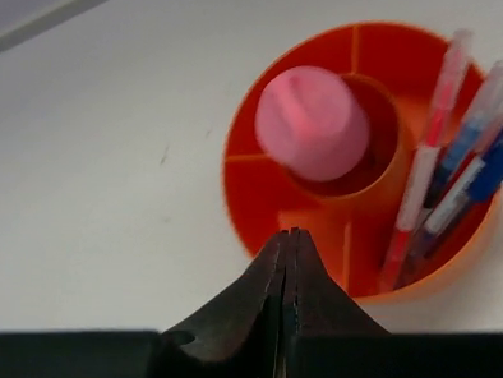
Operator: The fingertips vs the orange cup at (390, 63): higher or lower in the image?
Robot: The fingertips are lower in the image.
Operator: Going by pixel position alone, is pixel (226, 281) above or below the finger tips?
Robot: In the photo, pixel (226, 281) is below the finger tips.
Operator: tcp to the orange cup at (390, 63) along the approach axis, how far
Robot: 14.8 centimeters from the fingertips.
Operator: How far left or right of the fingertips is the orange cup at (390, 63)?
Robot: About 5.1 centimeters to the right, I think.
